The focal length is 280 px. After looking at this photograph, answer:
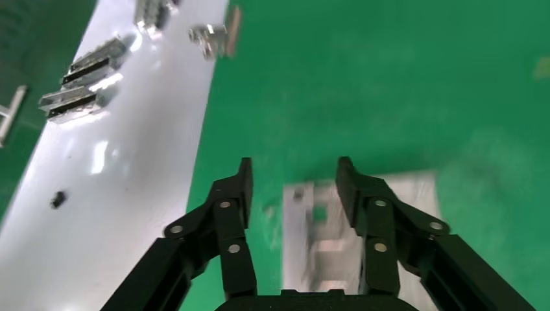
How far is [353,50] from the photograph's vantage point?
0.932ft

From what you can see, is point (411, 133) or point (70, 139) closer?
point (411, 133)

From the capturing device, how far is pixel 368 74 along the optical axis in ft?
0.876

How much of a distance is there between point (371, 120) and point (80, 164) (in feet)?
1.736

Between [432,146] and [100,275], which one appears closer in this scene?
[432,146]

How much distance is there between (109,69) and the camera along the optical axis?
0.593 meters

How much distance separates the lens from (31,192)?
21.40 inches

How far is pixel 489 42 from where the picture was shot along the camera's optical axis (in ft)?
0.789

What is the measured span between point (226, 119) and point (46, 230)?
17.11 inches

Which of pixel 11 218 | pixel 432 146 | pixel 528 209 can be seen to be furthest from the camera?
pixel 11 218

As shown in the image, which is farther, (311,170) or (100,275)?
(100,275)

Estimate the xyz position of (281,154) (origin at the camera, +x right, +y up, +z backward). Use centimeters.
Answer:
(0.6, 0.4, -26.3)

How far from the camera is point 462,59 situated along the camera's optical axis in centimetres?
24.3

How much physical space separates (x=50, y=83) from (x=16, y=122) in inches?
15.46

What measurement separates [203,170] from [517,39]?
300 mm

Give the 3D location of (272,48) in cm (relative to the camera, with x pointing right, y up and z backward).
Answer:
(-0.3, 12.4, -31.7)

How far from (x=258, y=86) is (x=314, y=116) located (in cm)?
7.5

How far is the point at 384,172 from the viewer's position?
22.7 centimetres

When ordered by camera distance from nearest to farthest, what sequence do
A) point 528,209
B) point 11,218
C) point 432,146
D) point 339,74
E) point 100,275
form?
1. point 528,209
2. point 432,146
3. point 339,74
4. point 100,275
5. point 11,218

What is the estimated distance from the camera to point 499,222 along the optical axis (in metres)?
0.190

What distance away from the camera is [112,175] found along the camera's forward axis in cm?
48.8

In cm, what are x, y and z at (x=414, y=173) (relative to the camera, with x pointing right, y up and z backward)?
(10.8, -1.1, -21.9)

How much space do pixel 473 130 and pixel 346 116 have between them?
0.100 meters
